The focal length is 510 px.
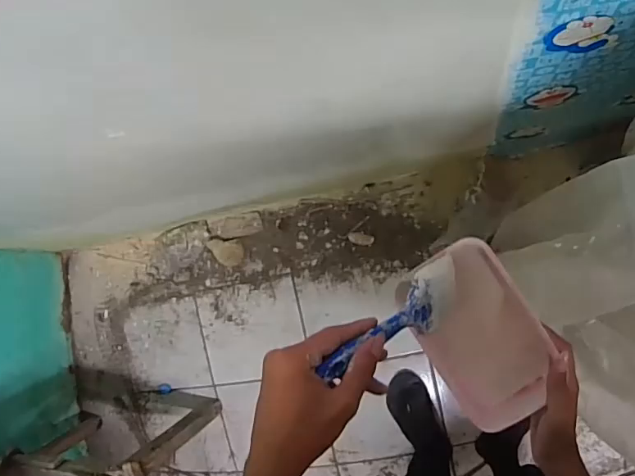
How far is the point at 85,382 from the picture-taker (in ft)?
4.981

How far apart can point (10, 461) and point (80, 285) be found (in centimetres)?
65.2

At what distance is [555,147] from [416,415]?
0.754 m

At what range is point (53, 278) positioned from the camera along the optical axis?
1436mm

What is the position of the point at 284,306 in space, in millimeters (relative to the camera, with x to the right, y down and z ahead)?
(-88, 184, 1344)

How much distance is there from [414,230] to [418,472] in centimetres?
59.8

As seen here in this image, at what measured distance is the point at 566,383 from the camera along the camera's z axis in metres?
0.432

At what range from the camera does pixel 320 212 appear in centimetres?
131.5

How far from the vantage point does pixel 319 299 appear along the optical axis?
1.314 m

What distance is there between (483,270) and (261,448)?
0.308 meters

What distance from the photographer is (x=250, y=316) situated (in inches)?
54.00

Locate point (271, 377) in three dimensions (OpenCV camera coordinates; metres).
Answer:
(-0.035, 0.101, 0.356)

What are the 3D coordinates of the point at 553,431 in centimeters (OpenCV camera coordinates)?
(22.0, 19.3, 42.2)

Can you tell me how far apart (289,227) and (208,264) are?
25.8 cm

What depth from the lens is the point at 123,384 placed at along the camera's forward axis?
4.911 feet

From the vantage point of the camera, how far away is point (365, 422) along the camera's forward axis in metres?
1.265

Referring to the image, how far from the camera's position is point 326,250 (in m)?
1.314
